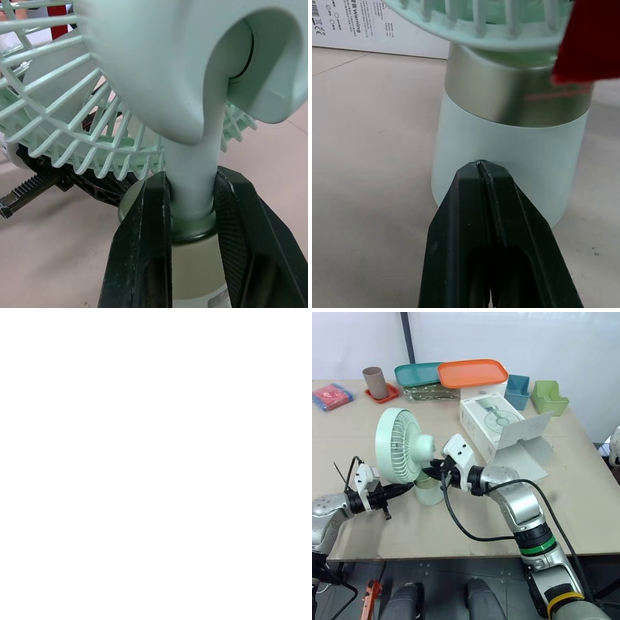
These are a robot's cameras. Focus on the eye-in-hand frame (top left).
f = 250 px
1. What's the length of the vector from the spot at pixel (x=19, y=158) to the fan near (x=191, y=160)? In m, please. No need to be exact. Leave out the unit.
0.15
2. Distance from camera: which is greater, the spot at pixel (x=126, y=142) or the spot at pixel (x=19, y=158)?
spot at pixel (x=19, y=158)
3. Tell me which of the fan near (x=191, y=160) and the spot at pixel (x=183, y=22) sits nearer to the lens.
spot at pixel (x=183, y=22)
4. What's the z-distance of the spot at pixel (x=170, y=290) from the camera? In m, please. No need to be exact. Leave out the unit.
0.06
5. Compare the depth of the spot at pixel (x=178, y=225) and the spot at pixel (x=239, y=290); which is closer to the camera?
spot at pixel (x=239, y=290)
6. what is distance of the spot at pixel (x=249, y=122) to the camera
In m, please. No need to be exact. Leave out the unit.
0.10
